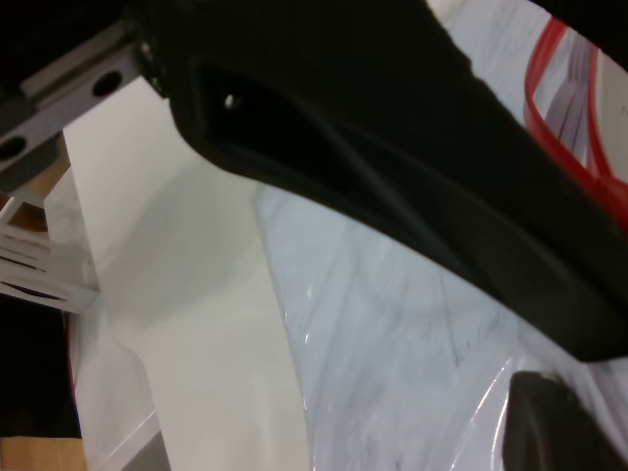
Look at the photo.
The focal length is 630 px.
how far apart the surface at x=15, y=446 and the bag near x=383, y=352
~84 centimetres.
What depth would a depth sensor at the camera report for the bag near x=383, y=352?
~30 centimetres.
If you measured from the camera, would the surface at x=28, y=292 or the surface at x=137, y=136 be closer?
The surface at x=137, y=136.
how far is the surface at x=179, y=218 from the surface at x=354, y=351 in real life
~20 centimetres.
